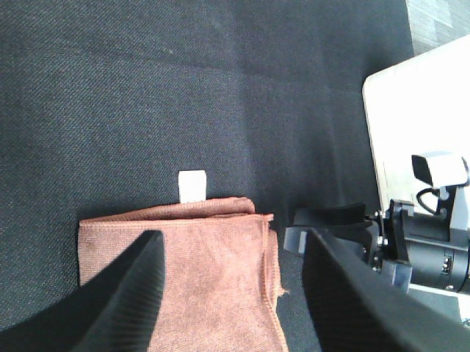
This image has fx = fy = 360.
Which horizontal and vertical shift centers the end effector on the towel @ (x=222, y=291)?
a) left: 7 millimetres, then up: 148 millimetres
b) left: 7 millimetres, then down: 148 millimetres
b)
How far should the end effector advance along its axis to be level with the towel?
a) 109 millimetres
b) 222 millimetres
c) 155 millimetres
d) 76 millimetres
c)
